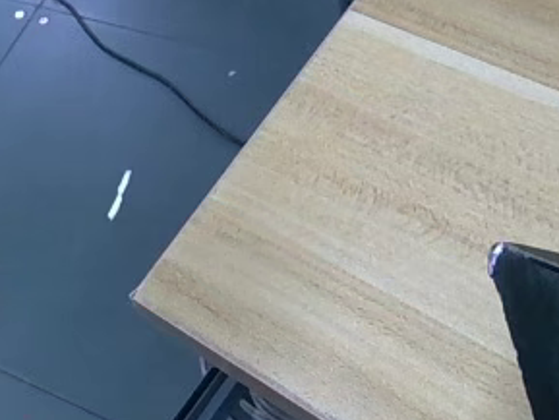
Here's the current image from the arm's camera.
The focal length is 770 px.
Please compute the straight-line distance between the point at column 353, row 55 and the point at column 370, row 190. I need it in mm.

Roughly 46 mm.

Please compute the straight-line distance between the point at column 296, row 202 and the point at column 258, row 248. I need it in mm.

Roughly 16 mm.

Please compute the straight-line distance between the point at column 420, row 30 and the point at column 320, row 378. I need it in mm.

Roughly 107 mm.

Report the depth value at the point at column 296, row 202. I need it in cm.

19.4 cm.

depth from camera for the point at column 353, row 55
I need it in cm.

21.9 cm, roughly.

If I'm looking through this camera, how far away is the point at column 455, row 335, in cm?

17.0 cm or so.

